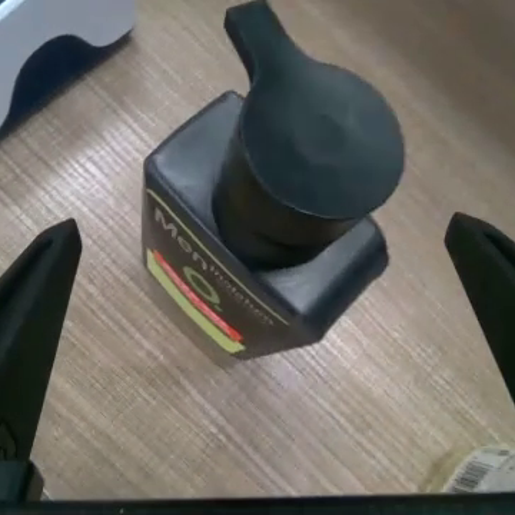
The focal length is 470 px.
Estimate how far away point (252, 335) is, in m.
0.150
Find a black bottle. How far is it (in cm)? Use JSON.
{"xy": [272, 173], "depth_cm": 8.5}
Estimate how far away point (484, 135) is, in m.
0.266
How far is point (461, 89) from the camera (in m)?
0.270
